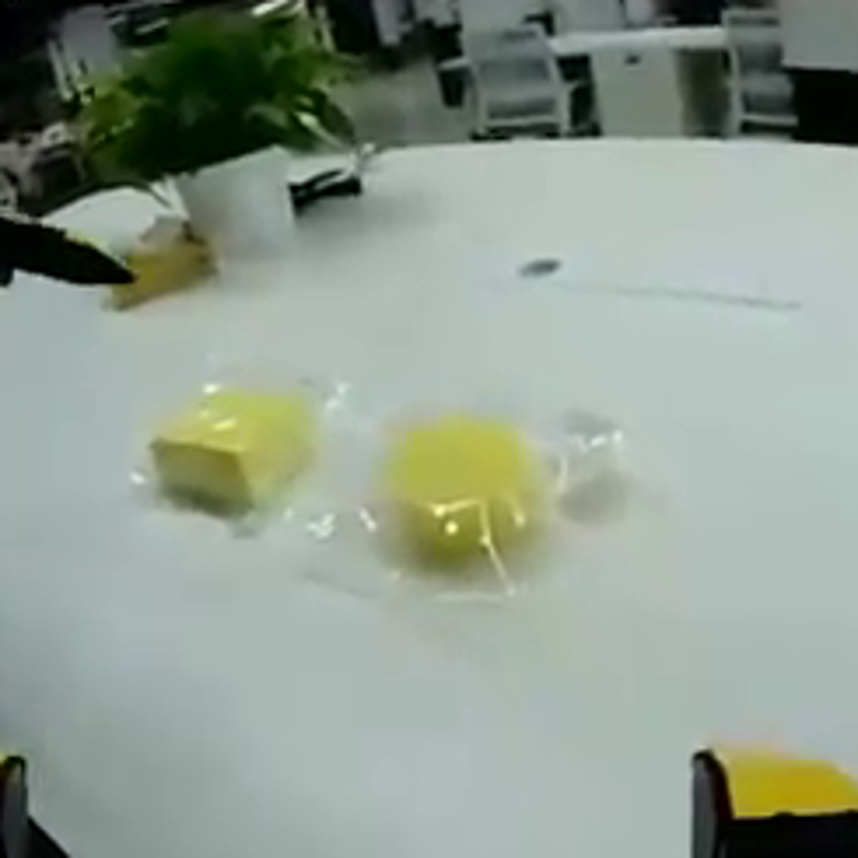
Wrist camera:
closest to lens, the potted plant near (204, 110) or the yellow silicone block near (229, 450) ... the yellow silicone block
grip width for the yellow silicone block near (229, 450) ... 4 inches
the yellow silicone block near (229, 450) / the potted plant near (204, 110) distance ... 22 inches
